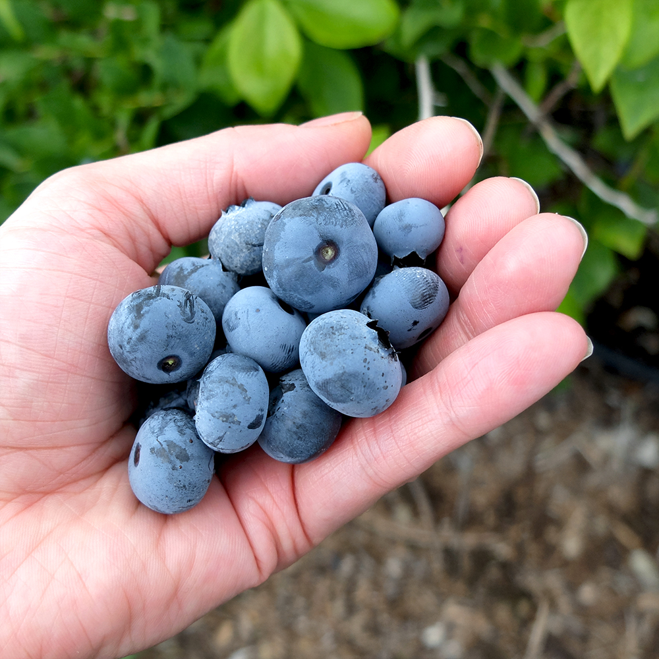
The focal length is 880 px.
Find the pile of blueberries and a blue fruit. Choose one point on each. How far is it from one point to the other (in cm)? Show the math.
Pile of blueberries: pixel (276, 331), depth ~ 17.2 cm
Blue fruit: pixel (318, 254), depth ~ 16.9 cm
Offset in the image plane ~ 1.7 cm
Depth offset = 17.2 - 16.9 = 0.3 cm
Total distance = sqrt(offset in the image plane**2 + depth offset**2) = sqrt(1.7**2 + 0.3**2) = 1.7 cm
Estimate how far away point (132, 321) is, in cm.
16.7
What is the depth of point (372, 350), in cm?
16.2
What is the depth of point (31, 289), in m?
0.179
